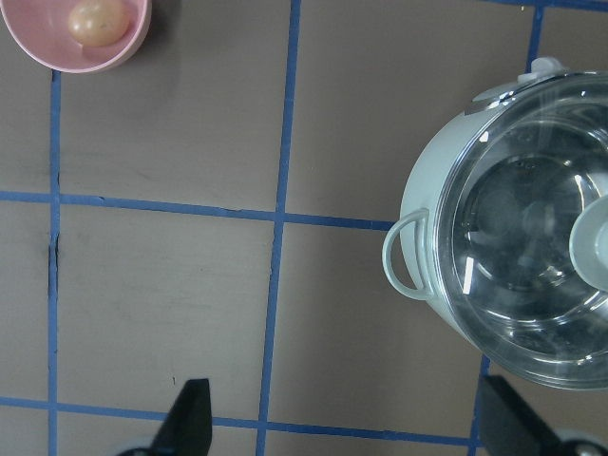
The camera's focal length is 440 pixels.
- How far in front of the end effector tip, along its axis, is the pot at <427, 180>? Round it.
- about 21 cm
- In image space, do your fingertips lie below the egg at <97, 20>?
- yes
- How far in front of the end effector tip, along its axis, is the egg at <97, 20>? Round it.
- about 28 cm
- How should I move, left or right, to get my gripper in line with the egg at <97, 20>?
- left
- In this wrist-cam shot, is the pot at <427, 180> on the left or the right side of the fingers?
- right
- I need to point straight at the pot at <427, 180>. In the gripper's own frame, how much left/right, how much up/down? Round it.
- 9 cm to the right, then 7 cm up
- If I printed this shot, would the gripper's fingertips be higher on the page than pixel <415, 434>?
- yes
